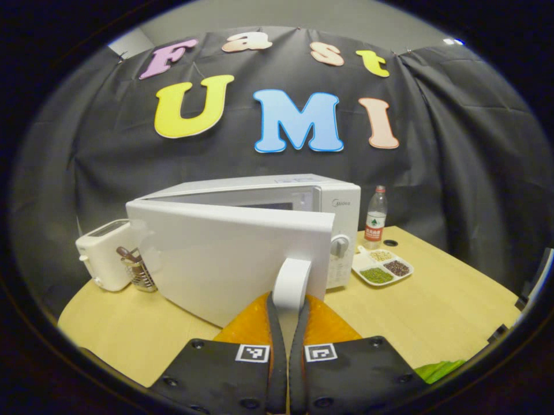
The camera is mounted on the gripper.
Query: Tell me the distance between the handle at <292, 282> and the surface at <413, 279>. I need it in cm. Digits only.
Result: 46.0
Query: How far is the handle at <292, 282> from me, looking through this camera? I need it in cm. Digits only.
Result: 12.3
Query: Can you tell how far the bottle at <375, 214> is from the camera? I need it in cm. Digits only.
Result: 52.8
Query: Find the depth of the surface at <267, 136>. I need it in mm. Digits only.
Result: 658
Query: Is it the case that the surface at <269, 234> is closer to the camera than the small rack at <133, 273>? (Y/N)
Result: Y
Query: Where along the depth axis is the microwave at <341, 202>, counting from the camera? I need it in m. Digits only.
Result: 0.311
